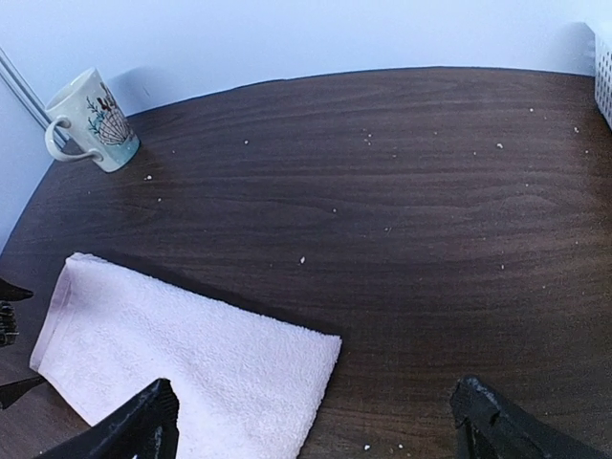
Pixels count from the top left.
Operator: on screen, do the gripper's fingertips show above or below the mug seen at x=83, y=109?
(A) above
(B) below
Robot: (B)
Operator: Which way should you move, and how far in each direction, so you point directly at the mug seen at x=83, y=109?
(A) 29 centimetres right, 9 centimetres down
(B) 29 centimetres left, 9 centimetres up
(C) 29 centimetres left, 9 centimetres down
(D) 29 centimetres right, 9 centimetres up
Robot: (B)
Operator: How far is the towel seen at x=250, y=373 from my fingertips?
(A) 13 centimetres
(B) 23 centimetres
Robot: (A)
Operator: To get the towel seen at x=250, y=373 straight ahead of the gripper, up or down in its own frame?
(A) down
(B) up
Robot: (A)
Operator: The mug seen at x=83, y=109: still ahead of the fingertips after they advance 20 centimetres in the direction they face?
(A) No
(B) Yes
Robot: (B)
